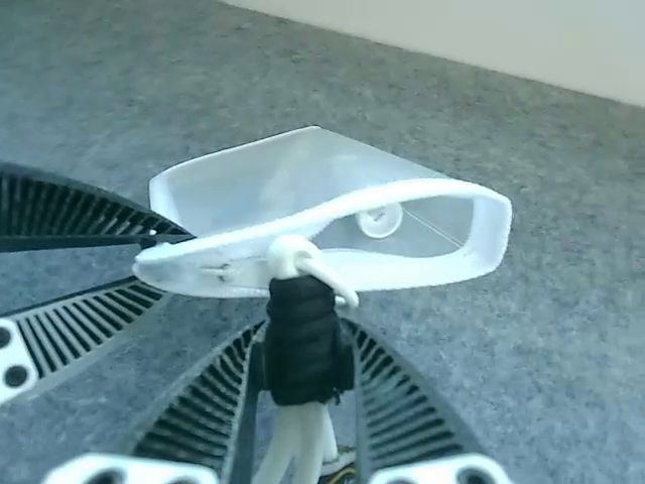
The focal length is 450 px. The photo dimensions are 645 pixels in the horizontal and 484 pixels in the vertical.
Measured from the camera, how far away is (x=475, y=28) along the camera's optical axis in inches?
20.85

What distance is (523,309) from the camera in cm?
32.6

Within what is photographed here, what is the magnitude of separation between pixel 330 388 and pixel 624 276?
0.34 m

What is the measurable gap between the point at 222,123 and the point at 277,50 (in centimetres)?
16.3

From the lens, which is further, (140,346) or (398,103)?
(398,103)

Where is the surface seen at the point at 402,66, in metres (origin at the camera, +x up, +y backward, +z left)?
(0.215, -0.556, -0.082)

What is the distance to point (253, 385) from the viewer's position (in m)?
0.10

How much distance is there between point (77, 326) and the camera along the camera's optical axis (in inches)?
5.85

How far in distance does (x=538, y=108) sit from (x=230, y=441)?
20.88 inches

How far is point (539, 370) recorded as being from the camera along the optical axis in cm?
29.7

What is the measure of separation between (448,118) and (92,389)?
0.41 metres

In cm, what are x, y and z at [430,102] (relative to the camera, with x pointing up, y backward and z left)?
(15.6, -50.7, -10.6)

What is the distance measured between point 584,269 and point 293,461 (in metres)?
0.32

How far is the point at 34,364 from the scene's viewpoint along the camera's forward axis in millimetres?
136

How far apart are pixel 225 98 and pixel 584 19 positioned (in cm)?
39.4

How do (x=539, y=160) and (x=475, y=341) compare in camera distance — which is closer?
(x=475, y=341)

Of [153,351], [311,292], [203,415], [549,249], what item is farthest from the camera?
[549,249]

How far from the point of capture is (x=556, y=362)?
0.30m

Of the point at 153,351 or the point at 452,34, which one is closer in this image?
the point at 153,351

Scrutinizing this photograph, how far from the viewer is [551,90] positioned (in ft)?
1.78

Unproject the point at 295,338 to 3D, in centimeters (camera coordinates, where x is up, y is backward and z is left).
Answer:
(-2.4, -11.2, 1.0)

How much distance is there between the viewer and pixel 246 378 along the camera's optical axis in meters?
0.10

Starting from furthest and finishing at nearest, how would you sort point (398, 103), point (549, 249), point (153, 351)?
1. point (398, 103)
2. point (549, 249)
3. point (153, 351)
